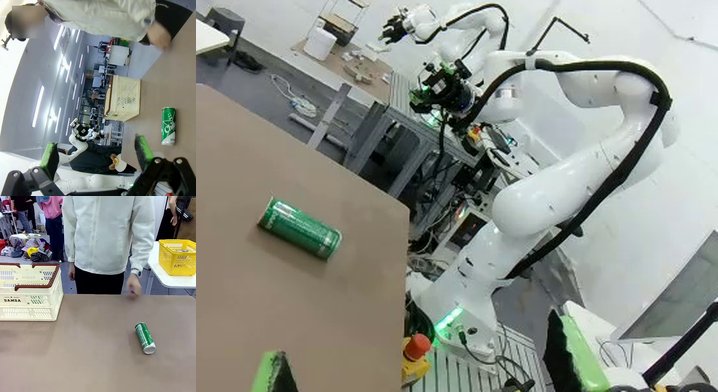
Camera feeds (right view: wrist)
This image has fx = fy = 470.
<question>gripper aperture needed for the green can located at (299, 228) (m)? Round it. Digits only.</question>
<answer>0.06</answer>
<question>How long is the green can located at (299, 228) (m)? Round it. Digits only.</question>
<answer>0.13</answer>
